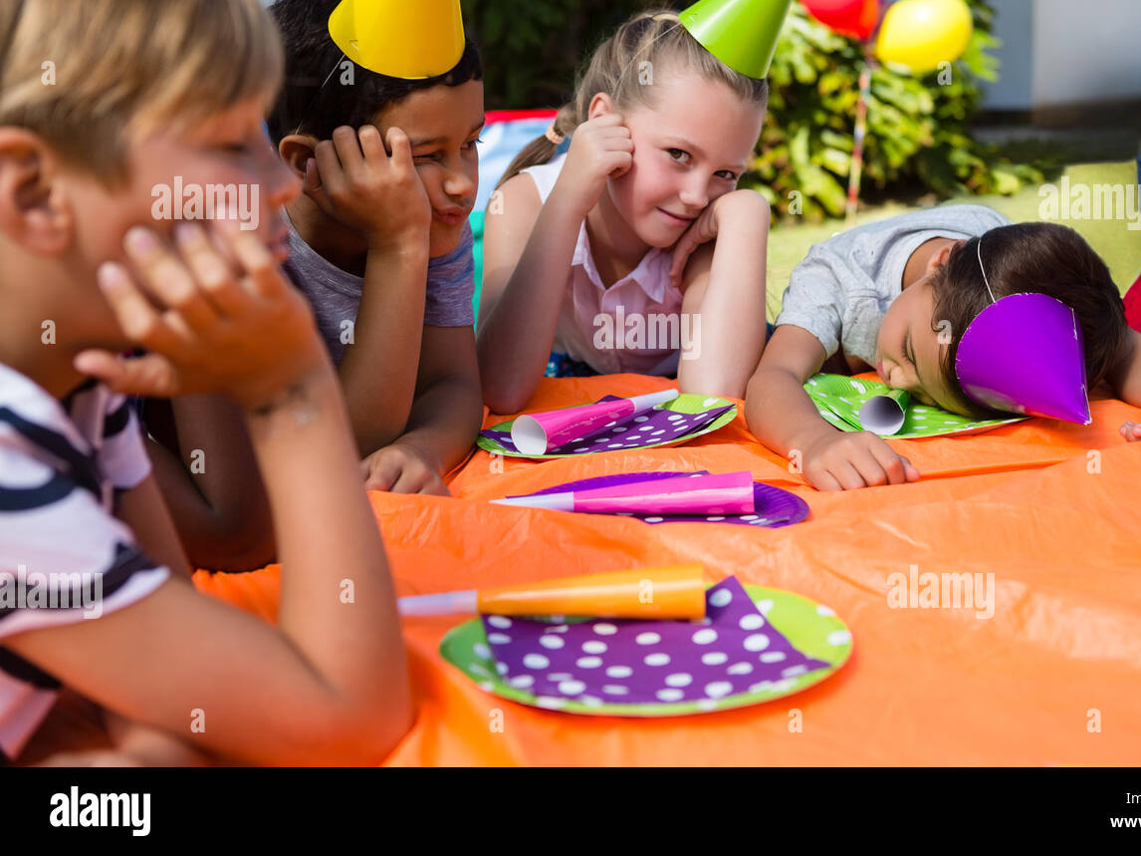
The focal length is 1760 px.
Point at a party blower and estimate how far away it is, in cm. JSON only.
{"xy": [581, 596], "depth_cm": 115.6}
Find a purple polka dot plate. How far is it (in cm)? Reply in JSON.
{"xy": [658, 654], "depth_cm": 112.5}
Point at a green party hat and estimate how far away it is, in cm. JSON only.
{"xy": [750, 11], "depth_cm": 172.7}
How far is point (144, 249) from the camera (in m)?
0.981
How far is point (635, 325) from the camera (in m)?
1.888
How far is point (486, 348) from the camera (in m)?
1.712
